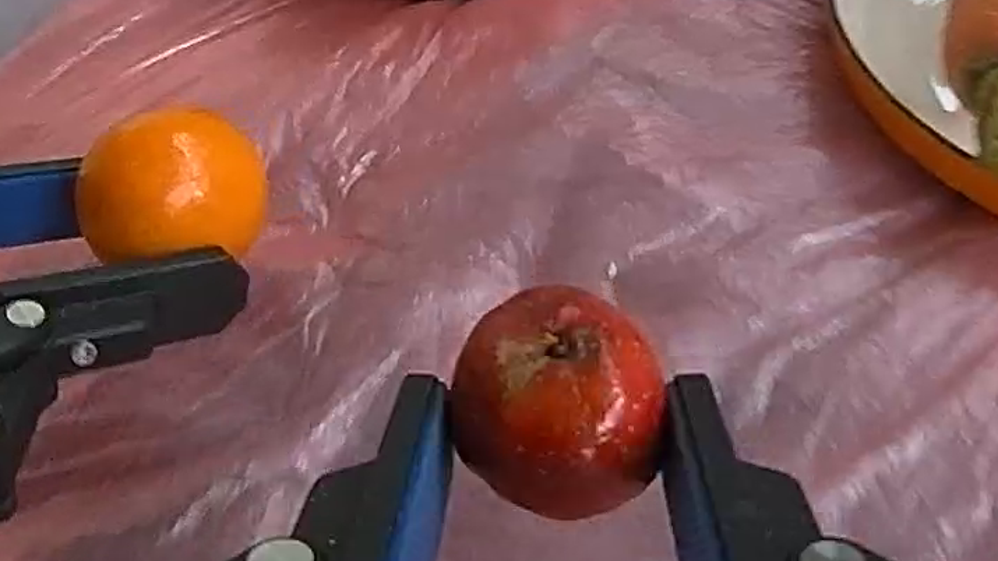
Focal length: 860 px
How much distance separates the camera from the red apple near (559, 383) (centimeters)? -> 10.3 centimeters
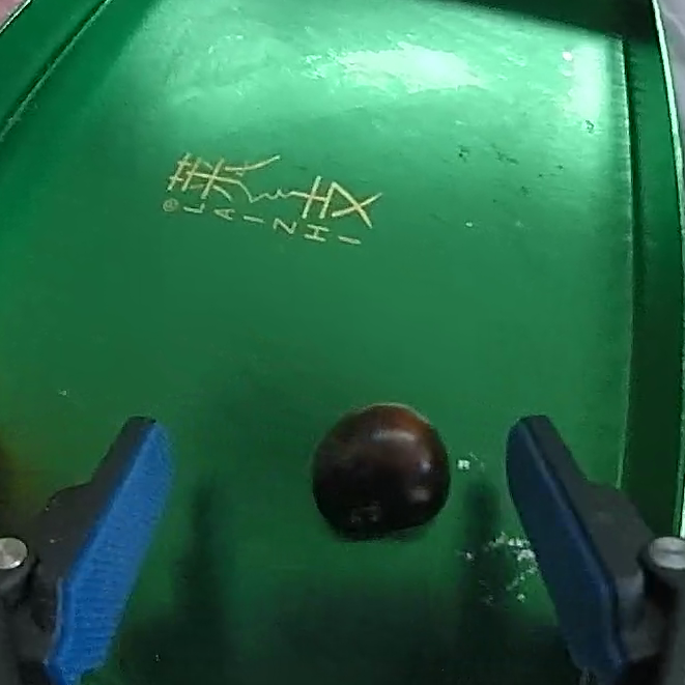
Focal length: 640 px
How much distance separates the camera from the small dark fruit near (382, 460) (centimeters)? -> 11.7 centimeters
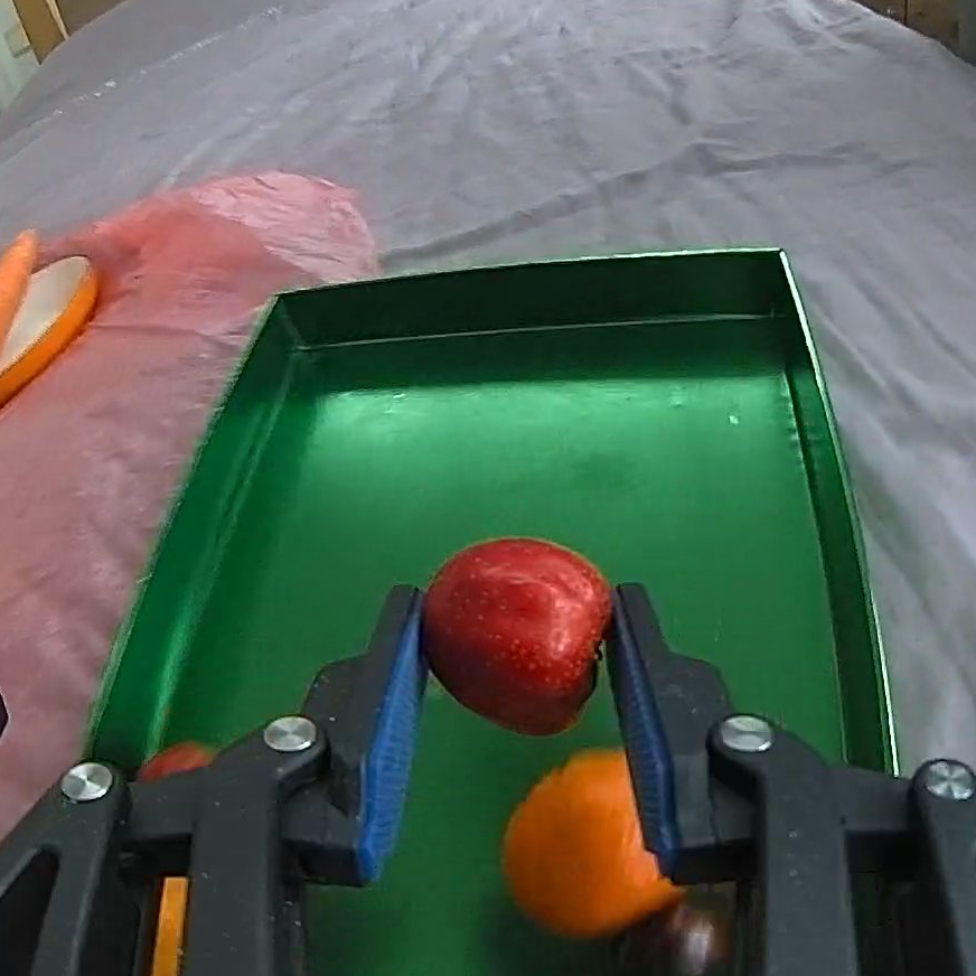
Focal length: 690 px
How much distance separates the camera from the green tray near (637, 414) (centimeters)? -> 24.7 centimeters
